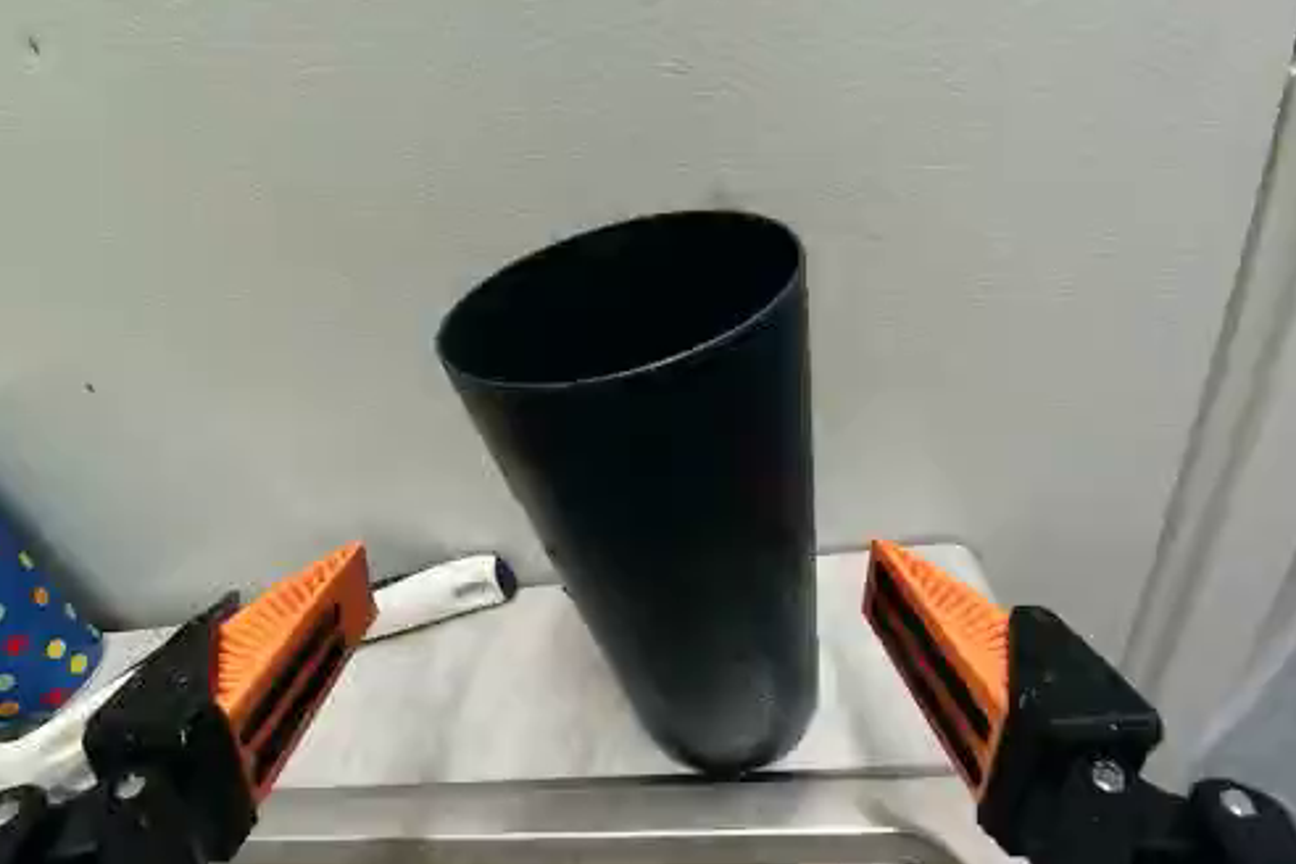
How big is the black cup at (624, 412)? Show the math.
Actual size ≈ 15.1 cm
Edge pixels: (618, 225), (635, 709)
Apparent size = sqrt((635 - 618)^2 + (709 - 225)^2) = 484 px
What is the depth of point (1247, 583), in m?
0.264
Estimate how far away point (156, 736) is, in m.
0.103
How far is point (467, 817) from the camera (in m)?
0.224
